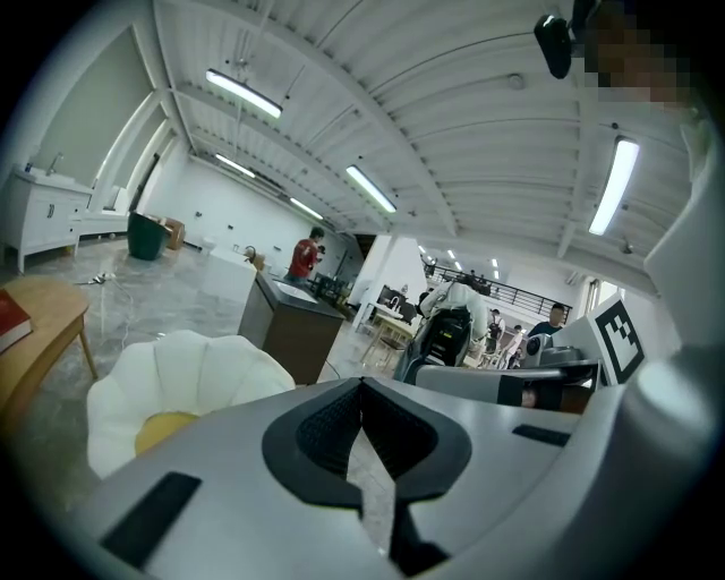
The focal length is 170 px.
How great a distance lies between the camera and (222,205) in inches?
148.00

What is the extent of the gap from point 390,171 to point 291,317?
278.7 centimetres

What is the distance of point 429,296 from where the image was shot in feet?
4.222

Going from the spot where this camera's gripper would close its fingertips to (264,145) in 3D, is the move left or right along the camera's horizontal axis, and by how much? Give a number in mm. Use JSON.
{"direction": "left", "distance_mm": 2100}

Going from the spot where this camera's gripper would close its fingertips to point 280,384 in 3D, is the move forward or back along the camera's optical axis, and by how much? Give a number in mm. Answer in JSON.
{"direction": "forward", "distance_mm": 481}

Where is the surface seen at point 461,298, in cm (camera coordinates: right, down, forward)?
(71.0, 5.4, 111.0)

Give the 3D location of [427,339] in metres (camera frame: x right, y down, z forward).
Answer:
(0.456, 0.333, 1.110)

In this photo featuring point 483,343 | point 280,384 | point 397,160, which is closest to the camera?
point 280,384

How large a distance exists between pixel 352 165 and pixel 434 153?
120.9 cm

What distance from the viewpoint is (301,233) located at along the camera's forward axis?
5.253 meters

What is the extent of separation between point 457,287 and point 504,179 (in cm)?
175.1

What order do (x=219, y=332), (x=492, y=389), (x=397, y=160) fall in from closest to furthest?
1. (x=492, y=389)
2. (x=219, y=332)
3. (x=397, y=160)

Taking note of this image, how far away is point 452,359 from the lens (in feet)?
3.363

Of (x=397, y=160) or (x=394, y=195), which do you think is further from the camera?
(x=394, y=195)

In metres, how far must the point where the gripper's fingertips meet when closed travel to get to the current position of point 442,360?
1.142

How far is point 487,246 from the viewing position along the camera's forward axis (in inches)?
105.38

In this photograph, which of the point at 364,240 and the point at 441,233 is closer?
the point at 441,233

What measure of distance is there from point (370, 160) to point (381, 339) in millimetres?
2857

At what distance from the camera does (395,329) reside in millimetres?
2181

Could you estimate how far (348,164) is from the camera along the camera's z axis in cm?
270.3

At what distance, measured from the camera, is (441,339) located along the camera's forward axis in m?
1.091

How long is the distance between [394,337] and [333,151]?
327.6 centimetres

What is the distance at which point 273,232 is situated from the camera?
4770mm

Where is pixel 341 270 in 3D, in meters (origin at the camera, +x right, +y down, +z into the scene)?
(-0.609, -0.646, 5.261)

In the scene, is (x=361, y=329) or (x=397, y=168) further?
(x=361, y=329)

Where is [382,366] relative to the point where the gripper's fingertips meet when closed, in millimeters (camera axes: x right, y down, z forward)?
(319, 1116, 2397)

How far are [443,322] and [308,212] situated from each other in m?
5.261
